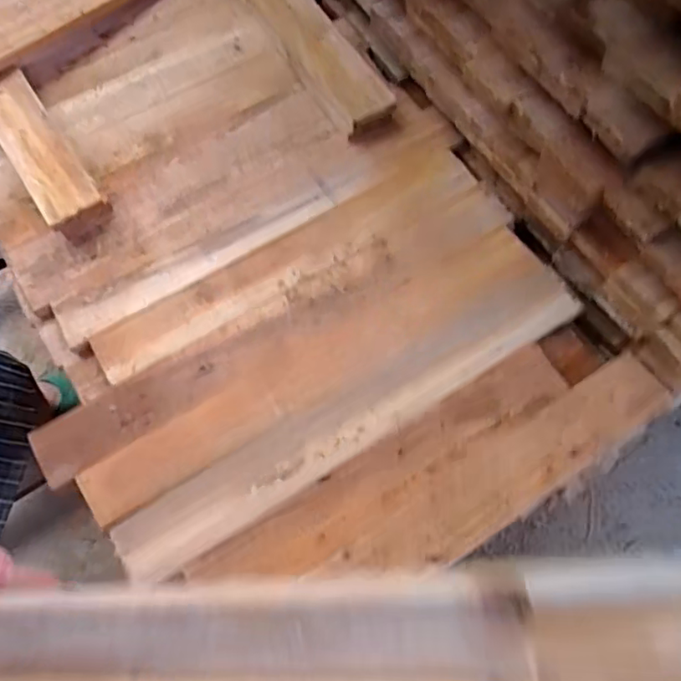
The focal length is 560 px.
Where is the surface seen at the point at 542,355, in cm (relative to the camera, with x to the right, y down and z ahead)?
(20.1, 1.5, 55.8)

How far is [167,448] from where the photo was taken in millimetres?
522

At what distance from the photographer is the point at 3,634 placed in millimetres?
292

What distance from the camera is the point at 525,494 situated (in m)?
0.502

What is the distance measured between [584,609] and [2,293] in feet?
4.045

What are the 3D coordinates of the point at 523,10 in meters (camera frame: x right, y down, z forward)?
(0.159, -0.287, 0.488)

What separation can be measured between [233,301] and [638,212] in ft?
1.271

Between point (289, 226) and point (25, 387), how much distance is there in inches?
13.78

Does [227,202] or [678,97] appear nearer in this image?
[678,97]

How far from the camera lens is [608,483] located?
1.056 metres

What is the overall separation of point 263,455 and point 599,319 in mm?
387

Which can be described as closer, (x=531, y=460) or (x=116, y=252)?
(x=531, y=460)

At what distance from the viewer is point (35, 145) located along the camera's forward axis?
23.97 inches

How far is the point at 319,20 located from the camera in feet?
2.266

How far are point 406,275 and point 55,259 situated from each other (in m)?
0.376

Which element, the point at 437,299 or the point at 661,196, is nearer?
the point at 661,196

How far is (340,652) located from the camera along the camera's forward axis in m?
0.295

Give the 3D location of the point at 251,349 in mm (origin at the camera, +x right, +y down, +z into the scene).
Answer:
(-89, 9, 562)

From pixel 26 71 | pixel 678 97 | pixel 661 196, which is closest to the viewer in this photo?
pixel 678 97

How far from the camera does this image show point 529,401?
0.539 meters

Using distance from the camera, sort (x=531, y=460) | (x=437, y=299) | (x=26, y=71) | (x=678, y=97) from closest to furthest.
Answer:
(x=678, y=97) → (x=531, y=460) → (x=437, y=299) → (x=26, y=71)

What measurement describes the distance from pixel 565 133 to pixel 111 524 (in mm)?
533

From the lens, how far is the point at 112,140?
0.658 m
